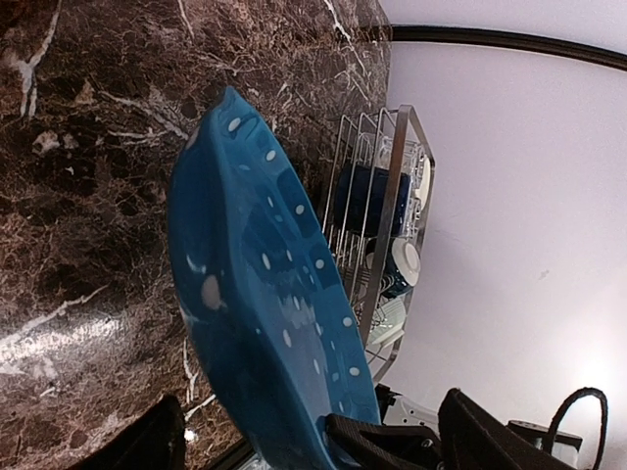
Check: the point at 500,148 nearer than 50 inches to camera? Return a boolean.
True

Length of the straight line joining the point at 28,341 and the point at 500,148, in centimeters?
78 centimeters.

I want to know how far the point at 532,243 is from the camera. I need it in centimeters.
59 centimeters.

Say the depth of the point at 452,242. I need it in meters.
0.68 meters.

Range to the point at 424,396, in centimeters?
71 centimeters.

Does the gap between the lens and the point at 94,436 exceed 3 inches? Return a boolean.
True

